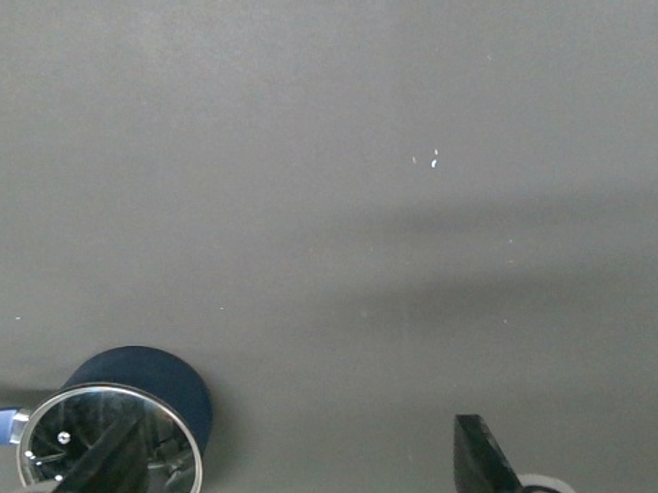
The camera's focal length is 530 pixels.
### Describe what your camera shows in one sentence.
A dark blue pot with a glass lid sits at the lower left of a plain grey surface marked with a few small white specks, with dark gripper fingers at the bottom edge.

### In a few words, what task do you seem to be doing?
Handling a lidded pot

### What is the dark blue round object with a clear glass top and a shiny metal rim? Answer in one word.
Pot

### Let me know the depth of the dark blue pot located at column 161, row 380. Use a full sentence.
From the lens, the dark blue pot located at column 161, row 380 is about 51.5 cm away.

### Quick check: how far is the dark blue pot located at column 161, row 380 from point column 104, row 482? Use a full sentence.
Taking depth into account, the dark blue pot located at column 161, row 380 and point column 104, row 482 are 41.4 cm apart.

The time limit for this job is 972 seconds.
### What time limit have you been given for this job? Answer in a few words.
972 seconds

